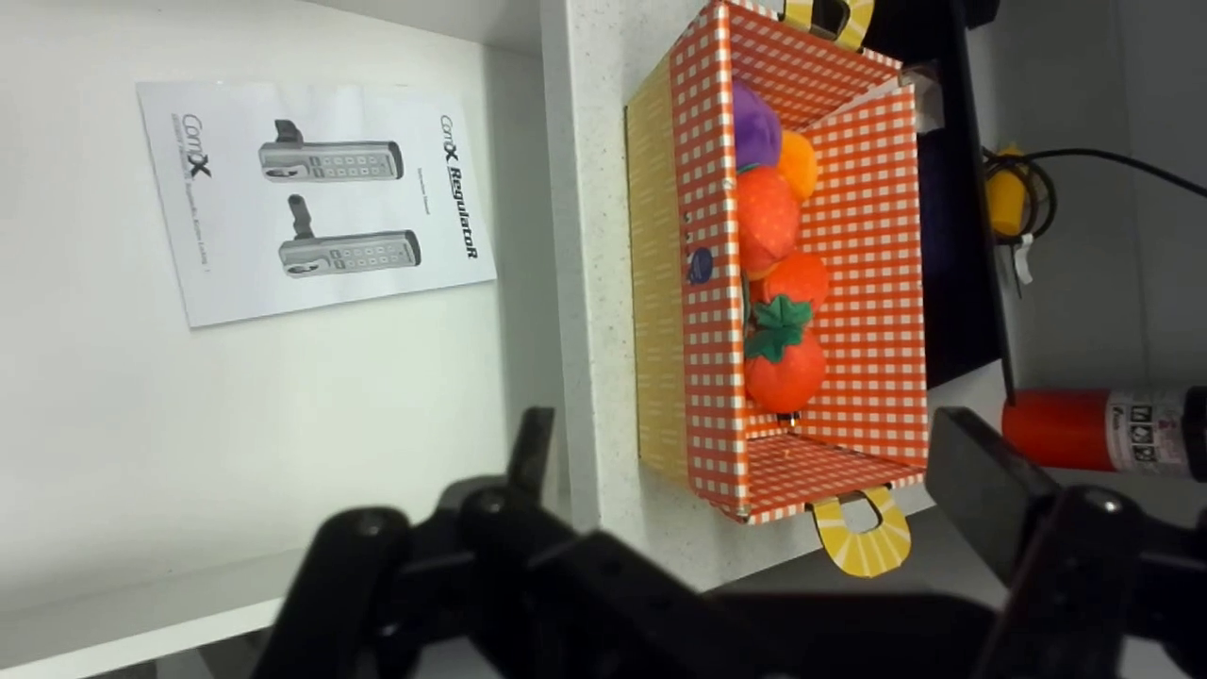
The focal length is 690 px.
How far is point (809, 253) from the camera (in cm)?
47.9
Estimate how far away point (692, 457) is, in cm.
36.1
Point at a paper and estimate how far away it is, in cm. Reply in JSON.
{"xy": [321, 194], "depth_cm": 45.7}
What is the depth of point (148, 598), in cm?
36.4
